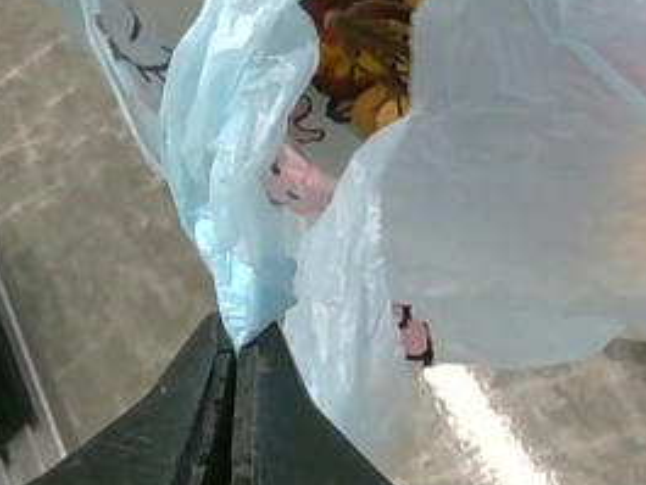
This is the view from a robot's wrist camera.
the surface at column 179, row 254 vs the surface at column 425, row 437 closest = surface at column 425, row 437
estimated depth of the surface at column 96, row 276 (mm) = 568
depth reading for the surface at column 191, row 322 (mm) = 518
depth reading for the surface at column 10, row 166 (mm) = 640
measured distance the surface at column 622, row 371 to the surface at column 596, row 371 (mm) = 11
the surface at column 622, row 371 observed depth (mm) = 390
viewer distance to the surface at column 596, row 371 (mm) = 395
the surface at column 191, row 322–the surface at column 425, row 437 distance (mm) = 153
